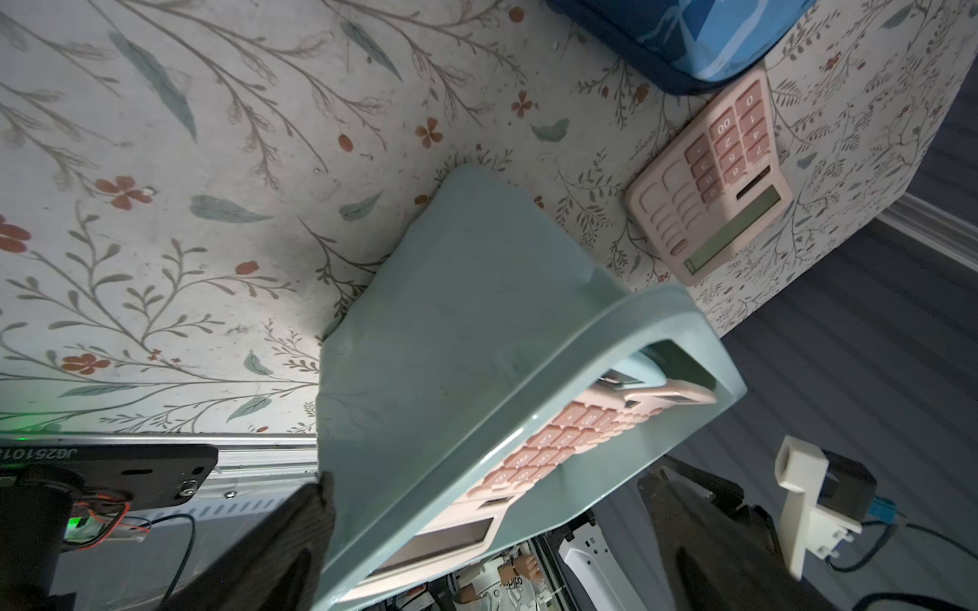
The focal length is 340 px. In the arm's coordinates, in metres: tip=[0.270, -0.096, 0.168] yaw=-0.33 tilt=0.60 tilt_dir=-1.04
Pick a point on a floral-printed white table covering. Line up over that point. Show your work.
Floral-printed white table covering: pixel (232, 143)
Going straight down, the gripper lands at: (461, 439)
Error right in the image ≈ -0.042 m
Error up in the image ≈ 0.039 m
Image right, in the arm's axes = (cos(yaw), sin(yaw)) = (cos(-0.33), sin(-0.33)) = (0.946, -0.324)
Image up, in the arm's axes = (-sin(yaw), cos(yaw)) = (0.324, 0.946)
Move = error right * image right + error up * image up = -0.042 * (0.946, -0.324) + 0.039 * (0.324, 0.946) = (-0.027, 0.051) m
New position = tip + move = (0.270, -0.096) + (-0.027, 0.051) = (0.243, -0.045) m
Distance to move = sqrt((-0.027)^2 + 0.051^2) = 0.058 m
Already lined up (within 0.02 m)? 0.058 >= 0.02, so no
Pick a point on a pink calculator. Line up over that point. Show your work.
Pink calculator: pixel (711, 192)
Going straight down, the gripper lands at: (461, 439)
Error right in the image ≈ 0.274 m
Error up in the image ≈ -0.053 m (measured parallel to the ground, though from here the point appears above the landing spot)
Image right, in the arm's axes = (cos(yaw), sin(yaw)) = (cos(-0.33), sin(-0.33)) = (0.946, -0.324)
Image up, in the arm's axes = (-sin(yaw), cos(yaw)) = (0.324, 0.946)
Move = error right * image right + error up * image up = 0.274 * (0.946, -0.324) + (-0.053) * (0.324, 0.946) = (0.242, -0.139) m
New position = tip + move = (0.270, -0.096) + (0.242, -0.139) = (0.512, -0.235) m
Distance to move = sqrt(0.242^2 + (-0.139)^2) = 0.279 m
Already lined up (within 0.02 m)? 0.279 >= 0.02, so no
